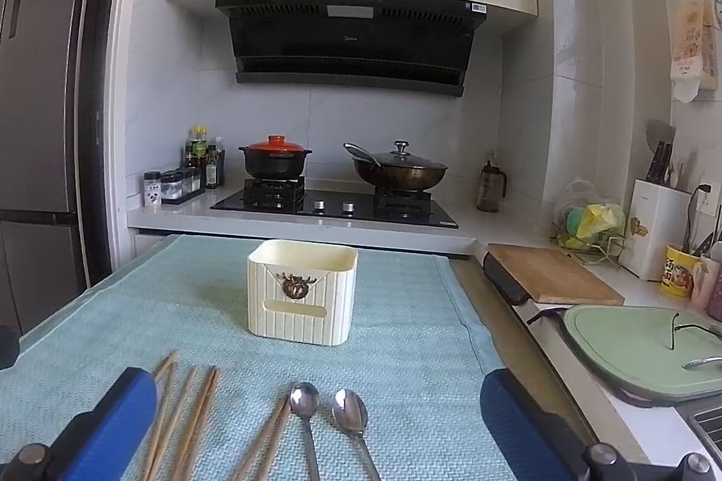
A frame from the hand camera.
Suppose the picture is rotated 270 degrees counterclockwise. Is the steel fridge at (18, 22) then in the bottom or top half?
top
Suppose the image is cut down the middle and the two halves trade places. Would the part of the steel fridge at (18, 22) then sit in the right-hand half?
yes
